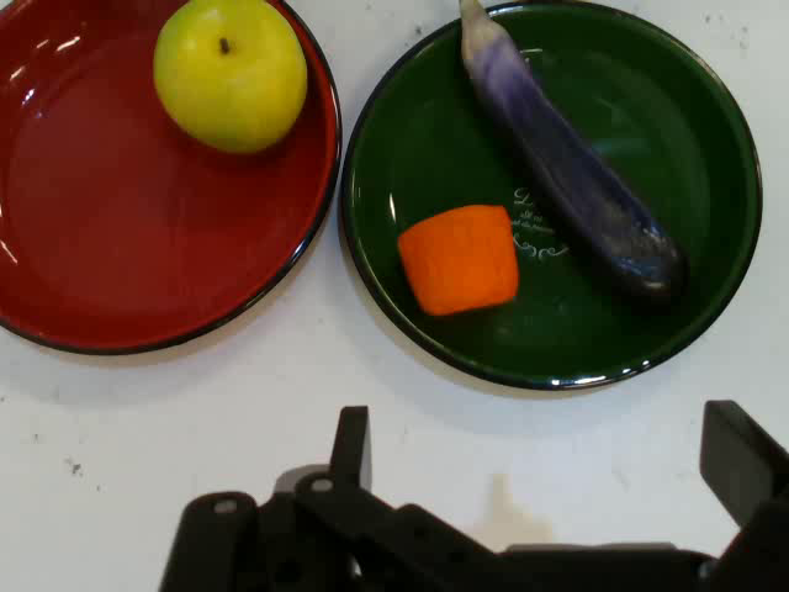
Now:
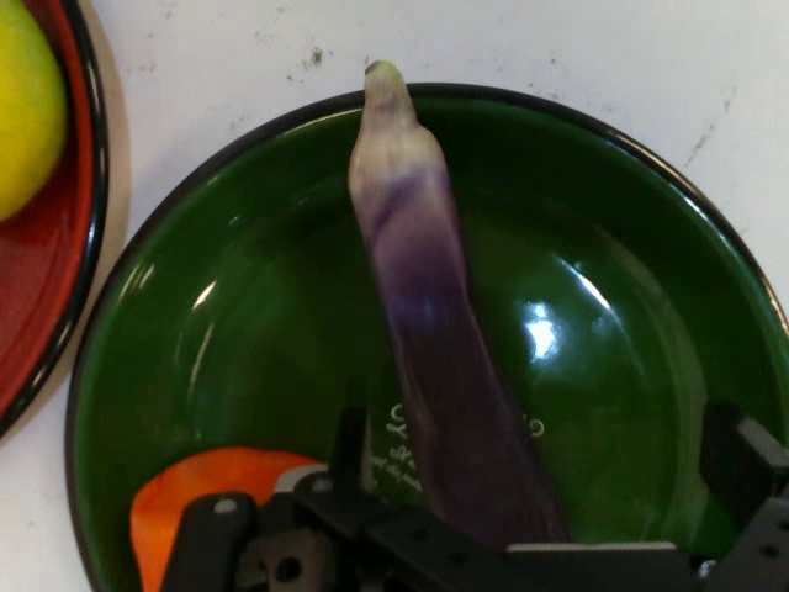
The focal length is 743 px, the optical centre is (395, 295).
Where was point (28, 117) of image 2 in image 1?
[299, 63]
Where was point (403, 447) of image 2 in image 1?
[527, 210]
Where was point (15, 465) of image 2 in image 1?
[304, 287]
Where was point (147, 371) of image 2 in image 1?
[375, 200]
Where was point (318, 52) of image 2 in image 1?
[418, 27]
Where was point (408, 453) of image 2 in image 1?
[531, 213]
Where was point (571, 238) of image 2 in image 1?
[585, 76]
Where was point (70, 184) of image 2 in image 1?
[308, 116]
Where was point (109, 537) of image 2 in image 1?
[382, 280]
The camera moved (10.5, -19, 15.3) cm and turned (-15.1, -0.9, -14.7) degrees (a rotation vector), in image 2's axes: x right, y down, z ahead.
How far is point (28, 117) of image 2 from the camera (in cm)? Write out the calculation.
Same point in image 1: (299, 63)
Lens distortion: small
Without the rotation = (299, 63) rotated by (15.1, 0.9, 14.7) degrees = (396, -193)
Disparity in x = 396 - 28 = 368 px
Pixels from centre = 396 - 395 = 1 px
Depth = (focal length × move right - pixels from centre × move ahead) / disparity = (743 × 10.5 - 1 × 15.3) / 368 = (7801.5 - 15.3) / 368 = 7786.2 / 368 = 21.2 cm
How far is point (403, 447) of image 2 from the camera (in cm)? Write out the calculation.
Same point in image 1: (527, 210)
Lens distortion: small
Without the rotation = (527, 210) rotated by (15.1, 0.9, 14.7) degrees = (592, 44)
Disparity in y = 44 - 447 = -403 px
Pixels from centre = 44 - 295 = -251 px
Depth = (focal length × move down - pixels from centre × move ahead) / disparity = (743 × (-19) - (-251) × 15.3) / (-403) = (-14117 - (-3840.3)) / (-403) = -10276.7 / (-403) = 25.5 cm
